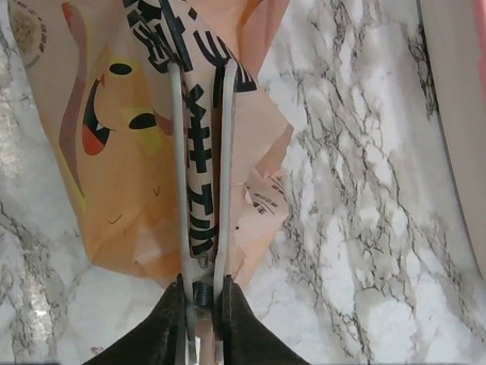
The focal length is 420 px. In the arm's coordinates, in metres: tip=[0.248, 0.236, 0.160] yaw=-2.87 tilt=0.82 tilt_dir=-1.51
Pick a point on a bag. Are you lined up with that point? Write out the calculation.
Bag: pixel (97, 42)
Going straight down, the gripper lands at: (207, 294)
Error right in the image: about -0.038 m
Error up in the image: about 0.102 m
Image right, in the arm's axes = (cos(yaw), sin(yaw)) = (cos(-2.87), sin(-2.87)) = (-0.963, -0.268)
Image up, in the arm's axes = (-sin(yaw), cos(yaw)) = (0.268, -0.963)
Move = error right * image right + error up * image up = -0.038 * (-0.963, -0.268) + 0.102 * (0.268, -0.963) = (0.064, -0.088) m
Goal = tip + move = (0.248, 0.236) + (0.064, -0.088) = (0.312, 0.148) m
Length of the move = sqrt(0.064^2 + (-0.088)^2) = 0.109 m
Lined up (within 0.02 m)? 0.109 >= 0.02, so no
